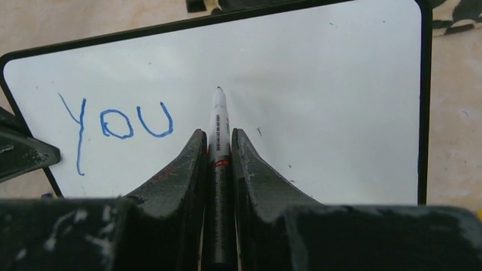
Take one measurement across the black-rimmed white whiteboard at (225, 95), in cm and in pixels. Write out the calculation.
True size ≈ 30.3 cm
Opposite edges: (7, 95), (427, 95)
Size in pixels = 427 - 7 = 420 px
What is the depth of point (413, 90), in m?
0.21
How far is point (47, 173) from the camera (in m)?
0.28
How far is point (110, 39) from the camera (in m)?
0.22
